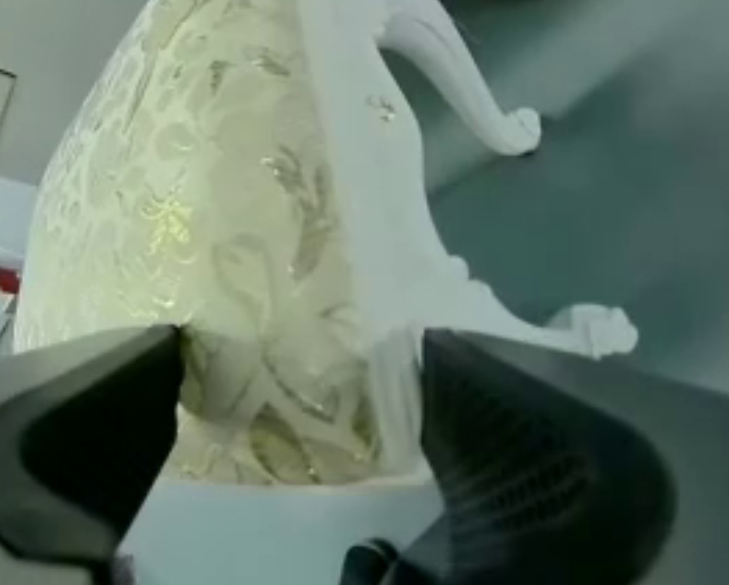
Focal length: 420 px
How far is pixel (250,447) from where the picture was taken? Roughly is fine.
114 mm.
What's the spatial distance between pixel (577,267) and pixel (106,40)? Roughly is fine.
Looks like 657 mm.
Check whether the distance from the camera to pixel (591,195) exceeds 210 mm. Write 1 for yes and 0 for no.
1
